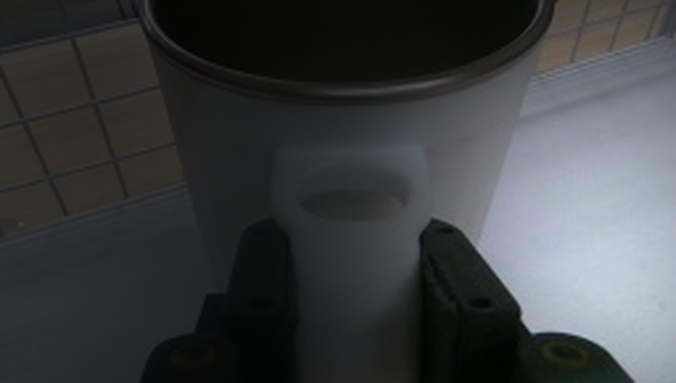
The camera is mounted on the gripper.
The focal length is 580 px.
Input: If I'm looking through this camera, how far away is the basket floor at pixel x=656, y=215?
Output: Close to 22.1 centimeters.
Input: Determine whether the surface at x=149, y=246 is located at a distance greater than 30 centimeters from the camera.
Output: no
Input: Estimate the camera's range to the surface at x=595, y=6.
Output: I'd estimate 37.5 centimeters.
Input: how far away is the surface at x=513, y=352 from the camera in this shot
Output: Roughly 7.6 centimeters.
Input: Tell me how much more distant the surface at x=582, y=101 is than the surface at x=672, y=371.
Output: 10.3 centimeters, approximately.
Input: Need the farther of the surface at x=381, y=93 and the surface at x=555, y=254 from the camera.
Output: That would be the surface at x=555, y=254.
